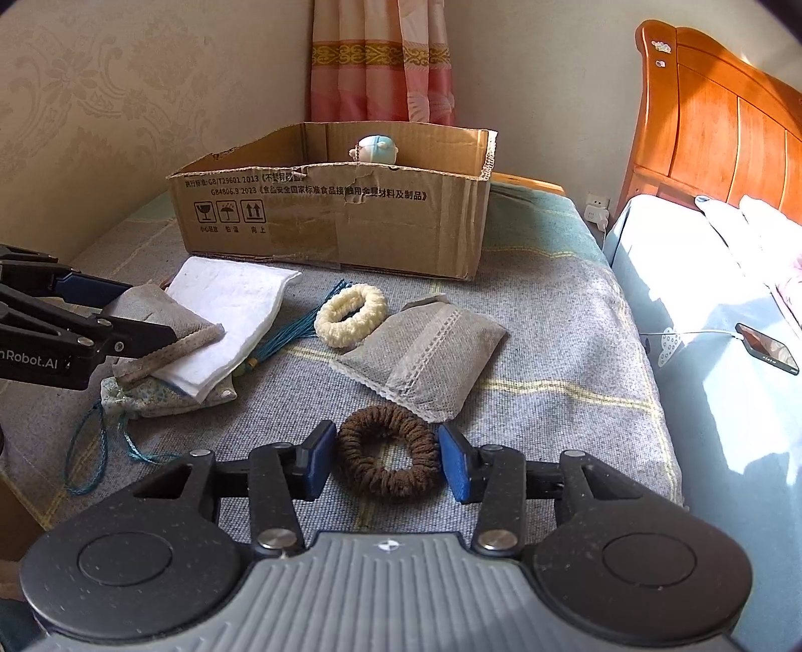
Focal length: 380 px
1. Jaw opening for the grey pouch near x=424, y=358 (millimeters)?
56 millimetres wide.
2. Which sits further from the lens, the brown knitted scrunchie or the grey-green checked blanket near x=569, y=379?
The grey-green checked blanket is the farther one.
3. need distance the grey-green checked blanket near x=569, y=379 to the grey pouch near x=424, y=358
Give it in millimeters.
Roughly 81 millimetres in a straight line.
